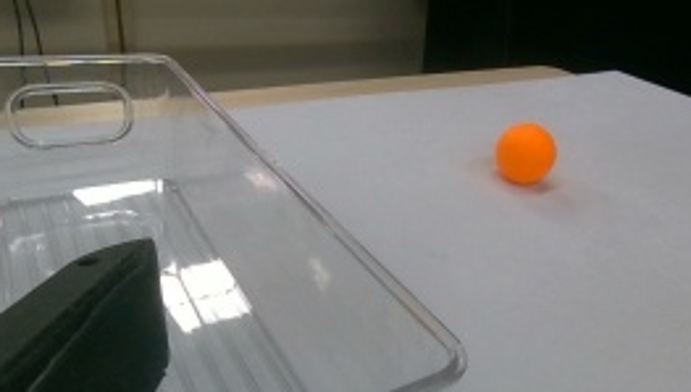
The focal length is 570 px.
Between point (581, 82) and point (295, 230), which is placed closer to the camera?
point (295, 230)

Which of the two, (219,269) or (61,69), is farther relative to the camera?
(61,69)

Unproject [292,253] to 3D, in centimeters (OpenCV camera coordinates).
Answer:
(-1.8, 2.0, 19.6)

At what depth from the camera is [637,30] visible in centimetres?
115.4

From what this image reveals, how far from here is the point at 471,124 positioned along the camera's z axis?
1.561 feet

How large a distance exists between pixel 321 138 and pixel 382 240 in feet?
0.45

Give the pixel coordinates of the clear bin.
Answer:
[145,188]

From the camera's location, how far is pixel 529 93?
577mm

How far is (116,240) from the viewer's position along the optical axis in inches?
11.15

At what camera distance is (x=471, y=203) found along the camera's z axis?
1.153ft

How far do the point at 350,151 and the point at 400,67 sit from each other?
1612 mm

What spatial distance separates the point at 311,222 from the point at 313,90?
42.2 cm

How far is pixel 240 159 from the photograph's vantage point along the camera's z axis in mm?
224

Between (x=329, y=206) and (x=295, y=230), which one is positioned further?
(x=329, y=206)

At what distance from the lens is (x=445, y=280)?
277mm

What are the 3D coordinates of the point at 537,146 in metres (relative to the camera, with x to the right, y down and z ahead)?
(0.124, -0.032, 0.364)

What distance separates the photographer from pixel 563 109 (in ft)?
1.78

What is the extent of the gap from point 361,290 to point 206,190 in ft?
0.48
